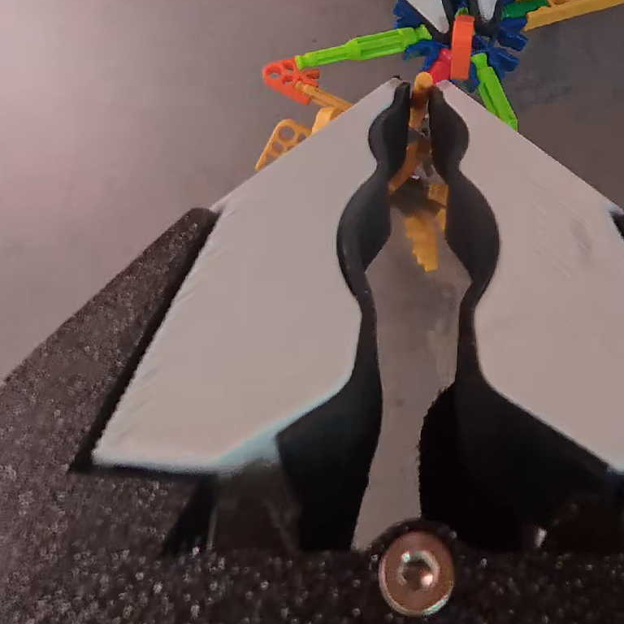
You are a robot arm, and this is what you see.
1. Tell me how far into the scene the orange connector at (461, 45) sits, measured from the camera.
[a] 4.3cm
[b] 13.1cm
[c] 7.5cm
b
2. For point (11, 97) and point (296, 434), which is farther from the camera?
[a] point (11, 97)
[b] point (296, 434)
a
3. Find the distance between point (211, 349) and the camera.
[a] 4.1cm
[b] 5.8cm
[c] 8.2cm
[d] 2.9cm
c
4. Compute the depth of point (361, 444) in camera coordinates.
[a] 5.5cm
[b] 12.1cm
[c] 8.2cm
c
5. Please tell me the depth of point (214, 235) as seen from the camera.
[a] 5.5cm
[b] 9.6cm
b
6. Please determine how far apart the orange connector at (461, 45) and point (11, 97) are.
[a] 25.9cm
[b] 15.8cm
b
